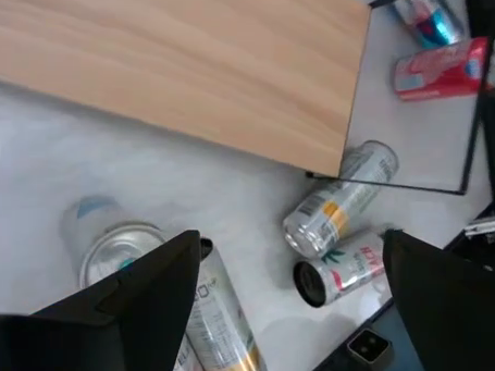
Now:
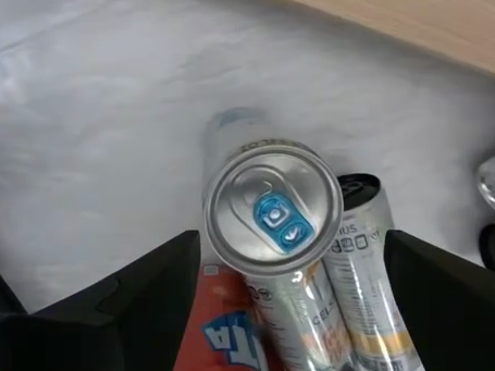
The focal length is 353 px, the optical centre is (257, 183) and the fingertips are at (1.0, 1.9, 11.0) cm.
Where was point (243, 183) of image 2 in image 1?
[109, 255]
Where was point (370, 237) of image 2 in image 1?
[209, 286]
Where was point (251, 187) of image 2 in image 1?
[116, 257]
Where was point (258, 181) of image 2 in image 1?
[120, 252]
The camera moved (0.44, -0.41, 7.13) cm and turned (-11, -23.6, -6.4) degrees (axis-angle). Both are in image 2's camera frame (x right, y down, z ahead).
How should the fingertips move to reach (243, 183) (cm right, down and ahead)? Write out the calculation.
In image 1: (109, 255)
Lens distortion: small, but the parallax is too slight for a reliable depth
Estimated depth ≈ 14.2 cm
Right of the camera = (x - centre x) × depth / focal length = (243 - 257) × 14.2 / 353 = -0.6 cm
Down from the camera = (y - centre y) × depth / focal length = (183 - 183) × 14.2 / 353 = 0.0 cm
From the fingertips = (right, down, depth) - fingertips = (-0.6, 0.0, 14.2) - (1.0, 1.9, 11.0) = (-1.6, -1.9, 3.2) cm
Between the fingers? no
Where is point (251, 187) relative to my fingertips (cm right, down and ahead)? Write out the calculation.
In image 1: (116, 257)
Lens distortion: small, but the parallax is too slight for a reliable depth
Estimated depth ≈ 14.3 cm
Right of the camera = (x - centre x) × depth / focal length = (251 - 257) × 14.3 / 353 = -0.2 cm
Down from the camera = (y - centre y) × depth / focal length = (187 - 183) × 14.3 / 353 = 0.2 cm
From the fingertips = (right, down, depth) - fingertips = (-0.2, 0.2, 14.3) - (1.0, 1.9, 11.0) = (-1.2, -1.7, 3.3) cm
Between the fingers? no
